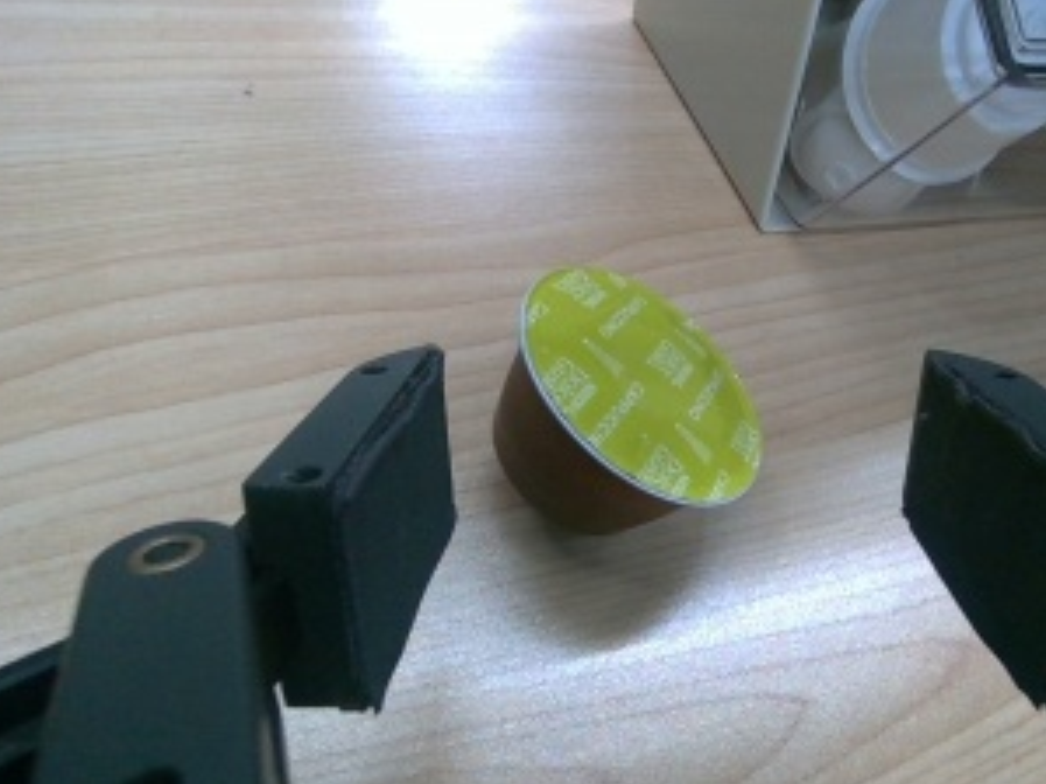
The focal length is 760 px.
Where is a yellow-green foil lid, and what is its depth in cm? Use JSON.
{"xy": [641, 386], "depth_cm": 13.6}
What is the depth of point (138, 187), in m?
0.19
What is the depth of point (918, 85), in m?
0.17
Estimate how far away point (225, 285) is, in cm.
17.8
